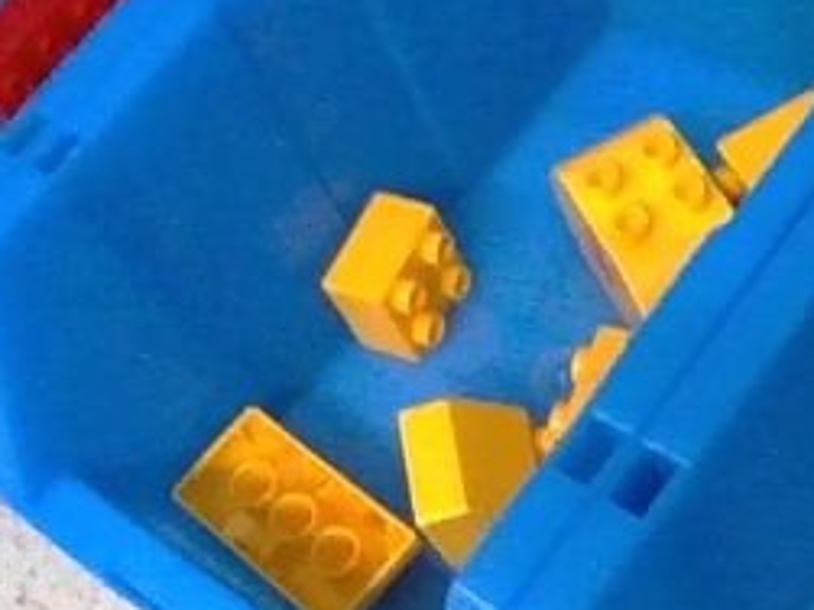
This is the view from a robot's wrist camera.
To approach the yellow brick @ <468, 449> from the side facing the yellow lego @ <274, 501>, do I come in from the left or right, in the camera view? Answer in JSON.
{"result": "left"}
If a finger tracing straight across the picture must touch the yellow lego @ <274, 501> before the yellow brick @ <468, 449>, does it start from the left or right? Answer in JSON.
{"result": "left"}
